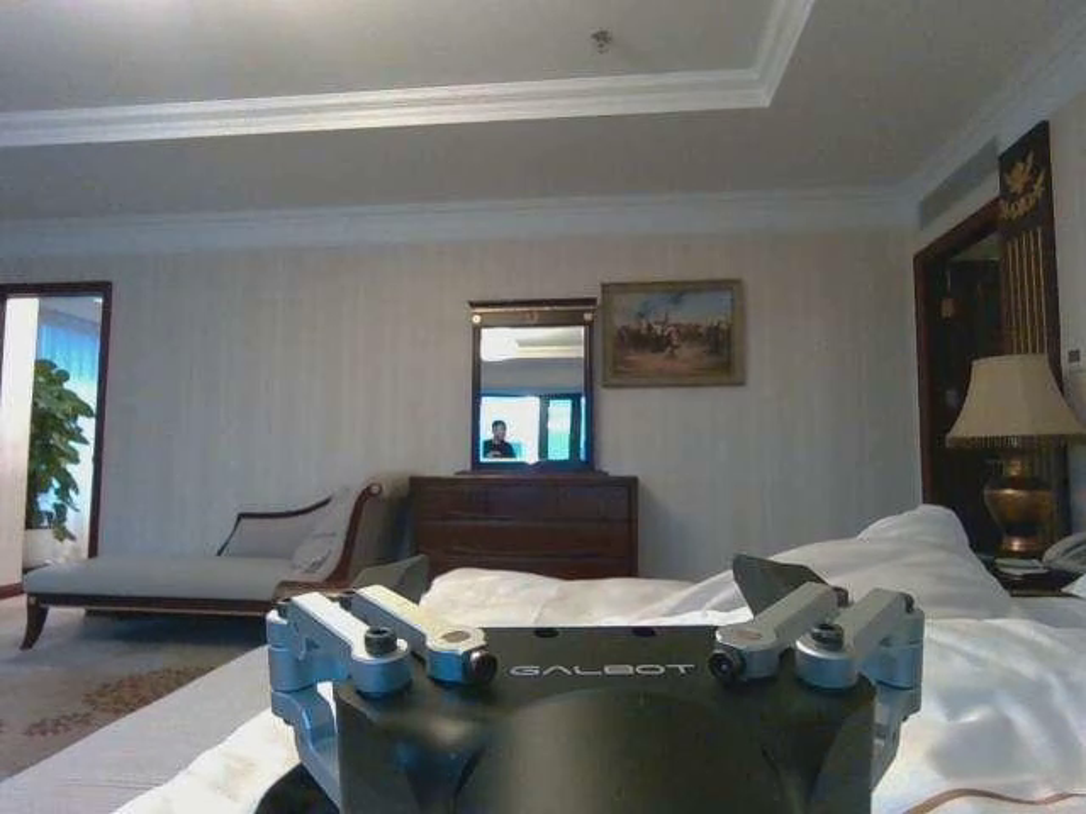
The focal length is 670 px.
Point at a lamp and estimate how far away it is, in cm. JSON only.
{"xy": [1015, 411], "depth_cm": 224.2}
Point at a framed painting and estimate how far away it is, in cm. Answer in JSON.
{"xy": [672, 334], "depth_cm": 377.3}
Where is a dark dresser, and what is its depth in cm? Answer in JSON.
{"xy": [567, 526], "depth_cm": 326.8}
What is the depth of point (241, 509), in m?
3.93
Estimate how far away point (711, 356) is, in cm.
374.3
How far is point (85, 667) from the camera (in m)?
2.97
